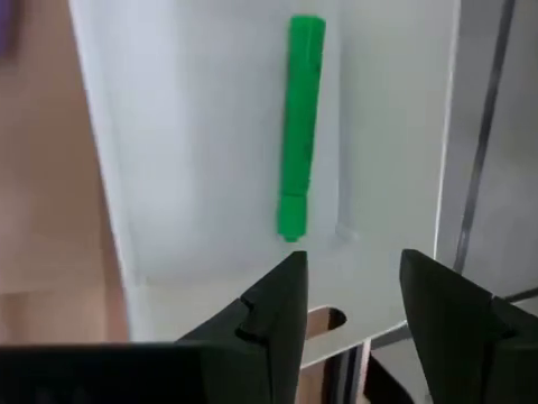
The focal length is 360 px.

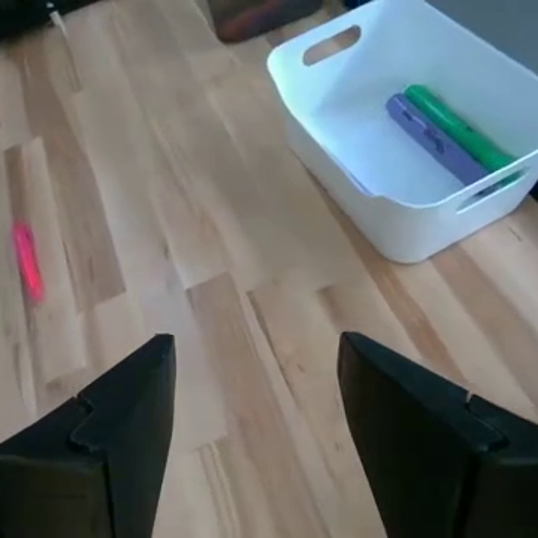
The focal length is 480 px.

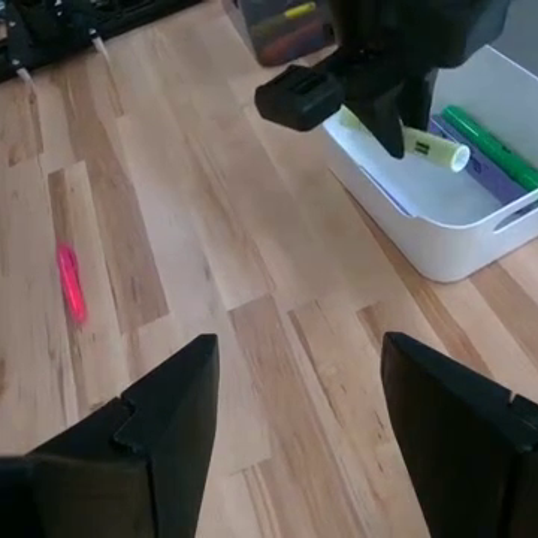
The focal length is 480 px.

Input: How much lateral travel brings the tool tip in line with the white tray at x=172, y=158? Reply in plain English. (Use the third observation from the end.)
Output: It's 8.7 cm left.
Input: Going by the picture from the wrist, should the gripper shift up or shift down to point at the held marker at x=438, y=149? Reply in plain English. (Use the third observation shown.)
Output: Up, in its own frame.
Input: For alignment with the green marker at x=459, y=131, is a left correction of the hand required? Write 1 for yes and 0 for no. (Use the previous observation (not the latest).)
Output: 0
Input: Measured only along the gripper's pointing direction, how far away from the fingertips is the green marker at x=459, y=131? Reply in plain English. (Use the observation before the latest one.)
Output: 29.9 cm ahead.
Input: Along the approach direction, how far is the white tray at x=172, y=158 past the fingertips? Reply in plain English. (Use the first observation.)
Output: It's 8.3 cm.
